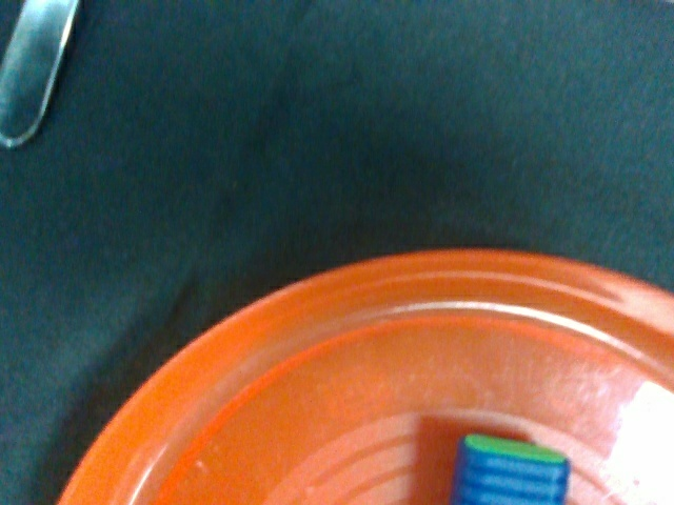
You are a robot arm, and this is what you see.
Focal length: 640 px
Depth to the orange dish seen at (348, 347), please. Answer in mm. 150 millimetres.
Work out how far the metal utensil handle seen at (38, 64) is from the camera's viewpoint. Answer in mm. 154 millimetres.
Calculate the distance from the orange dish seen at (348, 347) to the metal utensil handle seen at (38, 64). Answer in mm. 100 millimetres.
